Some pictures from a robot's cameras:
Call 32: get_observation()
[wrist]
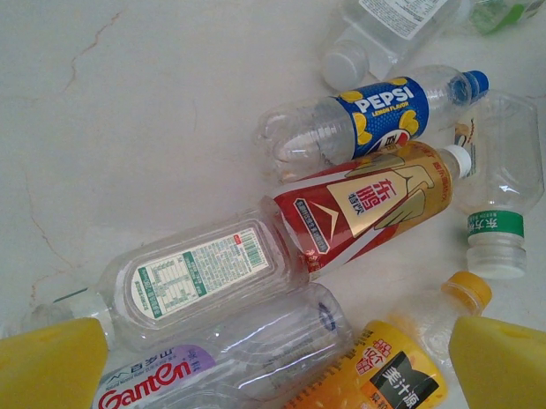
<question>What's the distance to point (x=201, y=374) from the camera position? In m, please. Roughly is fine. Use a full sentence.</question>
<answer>The estimated depth of point (x=201, y=374) from the camera is 0.19 m.</answer>
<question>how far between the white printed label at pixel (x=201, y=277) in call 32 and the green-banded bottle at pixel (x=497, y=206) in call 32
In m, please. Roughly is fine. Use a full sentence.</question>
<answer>A string stretched from the white printed label at pixel (x=201, y=277) in call 32 to the green-banded bottle at pixel (x=497, y=206) in call 32 would measure 0.24 m.</answer>
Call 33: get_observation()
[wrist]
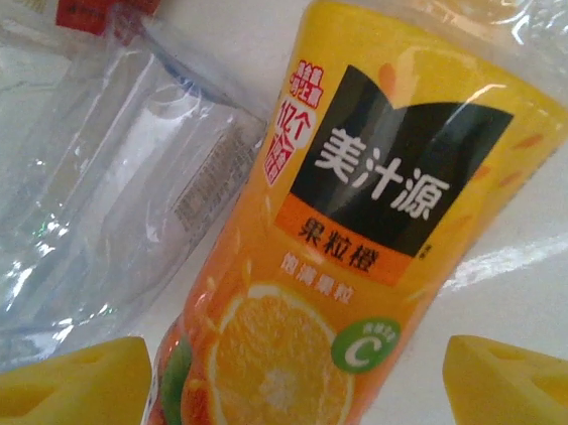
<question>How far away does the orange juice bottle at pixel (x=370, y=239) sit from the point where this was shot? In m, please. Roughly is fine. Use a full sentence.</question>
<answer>From the look of it, the orange juice bottle at pixel (x=370, y=239) is 0.08 m from the camera.</answer>
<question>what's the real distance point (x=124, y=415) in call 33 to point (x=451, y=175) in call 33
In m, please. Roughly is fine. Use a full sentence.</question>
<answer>Point (x=124, y=415) in call 33 and point (x=451, y=175) in call 33 are 0.08 m apart.</answer>
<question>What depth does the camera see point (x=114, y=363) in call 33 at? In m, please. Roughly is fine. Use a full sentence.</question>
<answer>The distance between the lens and point (x=114, y=363) in call 33 is 0.08 m.</answer>
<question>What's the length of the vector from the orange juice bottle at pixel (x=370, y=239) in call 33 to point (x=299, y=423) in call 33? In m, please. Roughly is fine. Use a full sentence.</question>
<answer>From the orange juice bottle at pixel (x=370, y=239) in call 33 to point (x=299, y=423) in call 33 it is 0.05 m.</answer>
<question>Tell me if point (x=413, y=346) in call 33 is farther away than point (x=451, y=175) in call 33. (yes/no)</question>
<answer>Yes.</answer>
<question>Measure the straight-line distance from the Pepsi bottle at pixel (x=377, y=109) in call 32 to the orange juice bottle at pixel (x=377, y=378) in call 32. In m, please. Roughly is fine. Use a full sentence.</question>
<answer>The orange juice bottle at pixel (x=377, y=378) in call 32 lies at a distance from the Pepsi bottle at pixel (x=377, y=109) in call 32 of about 0.19 m.</answer>
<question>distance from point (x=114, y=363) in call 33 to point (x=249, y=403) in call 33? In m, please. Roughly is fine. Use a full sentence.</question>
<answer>Point (x=249, y=403) in call 33 lies at a distance from point (x=114, y=363) in call 33 of about 0.03 m.</answer>
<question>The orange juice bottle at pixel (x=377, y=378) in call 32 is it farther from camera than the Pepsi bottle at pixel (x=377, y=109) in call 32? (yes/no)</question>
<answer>No.</answer>
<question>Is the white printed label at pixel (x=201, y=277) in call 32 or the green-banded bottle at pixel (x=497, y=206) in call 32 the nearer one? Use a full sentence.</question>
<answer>Looking at the white printed label at pixel (x=201, y=277) in call 32 and the green-banded bottle at pixel (x=497, y=206) in call 32, the camera sits closer to the white printed label.</answer>
